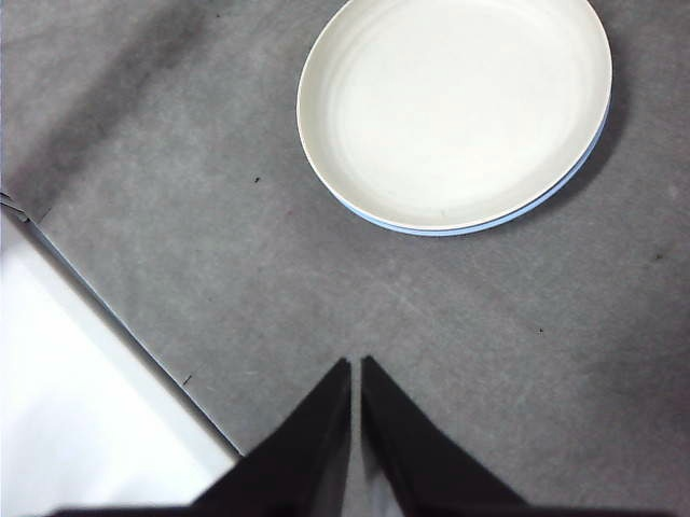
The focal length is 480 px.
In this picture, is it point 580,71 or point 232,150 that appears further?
point 232,150

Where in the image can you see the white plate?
(453, 108)

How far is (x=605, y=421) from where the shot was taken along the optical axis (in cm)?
26.5

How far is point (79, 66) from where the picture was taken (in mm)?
482

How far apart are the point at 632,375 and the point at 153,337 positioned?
31.6 cm

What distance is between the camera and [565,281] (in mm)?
291

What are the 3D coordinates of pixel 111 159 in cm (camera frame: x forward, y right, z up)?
(43.1, -21.3, 8.6)

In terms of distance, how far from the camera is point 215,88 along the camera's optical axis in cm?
42.1

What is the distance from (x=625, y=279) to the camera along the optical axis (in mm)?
282

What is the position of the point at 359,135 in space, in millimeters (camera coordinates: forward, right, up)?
(355, 4, 89)

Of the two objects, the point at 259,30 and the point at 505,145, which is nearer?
the point at 505,145

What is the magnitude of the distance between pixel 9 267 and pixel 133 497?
0.779 feet

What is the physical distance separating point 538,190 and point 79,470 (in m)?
0.365

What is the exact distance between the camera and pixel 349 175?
342 millimetres

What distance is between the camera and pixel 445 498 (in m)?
0.067

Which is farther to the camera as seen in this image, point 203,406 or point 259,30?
point 259,30

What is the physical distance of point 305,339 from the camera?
0.329m

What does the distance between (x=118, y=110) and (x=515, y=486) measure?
17.30 inches
